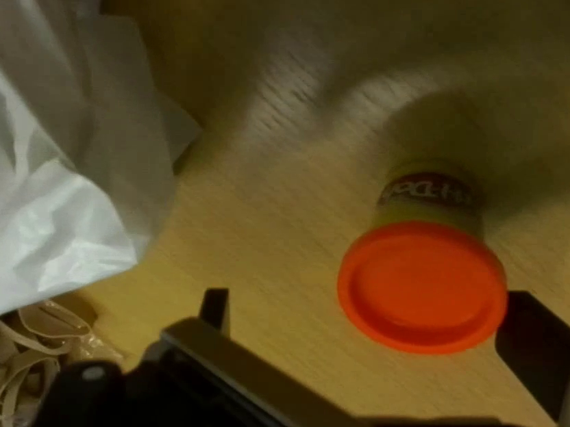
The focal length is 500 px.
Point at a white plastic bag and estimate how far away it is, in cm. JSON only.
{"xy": [53, 116], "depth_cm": 11.4}
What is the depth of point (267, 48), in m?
0.18
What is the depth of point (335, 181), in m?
0.20
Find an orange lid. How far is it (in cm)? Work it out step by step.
Location: (422, 279)
Endpoints: (338, 287), (505, 287)
Apparent size = 505 - 338 = 167 px
Physical size: about 4.7 cm
Depth = focal length * physical size / apparent size = 500 * 4.7 / 167 = 14.1 cm
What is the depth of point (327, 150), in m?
0.20
